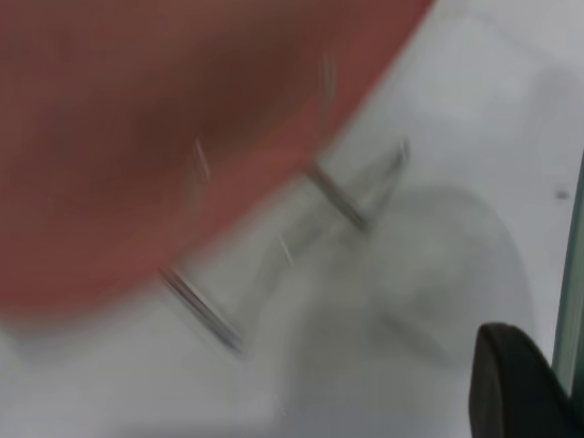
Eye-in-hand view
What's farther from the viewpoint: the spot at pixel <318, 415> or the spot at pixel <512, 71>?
The spot at pixel <512, 71>

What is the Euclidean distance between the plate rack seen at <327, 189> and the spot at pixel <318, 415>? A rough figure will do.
4 inches

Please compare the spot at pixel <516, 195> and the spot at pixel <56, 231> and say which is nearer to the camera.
The spot at pixel <56, 231>

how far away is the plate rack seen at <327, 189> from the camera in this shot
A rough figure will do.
12 inches

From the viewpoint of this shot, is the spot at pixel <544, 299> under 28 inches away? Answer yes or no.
Yes

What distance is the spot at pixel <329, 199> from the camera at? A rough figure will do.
12 inches

